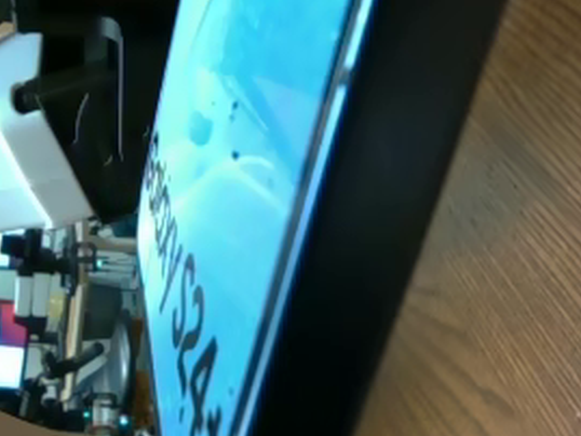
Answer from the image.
* **viewer distance to the blue screen seen at (275,137):** 5 cm
* **the surface at (70,309) z distance from camera:** 307 cm
* **distance from camera to the surface at (575,268):** 29 cm
* **the surface at (22,126) z-depth:** 21 cm
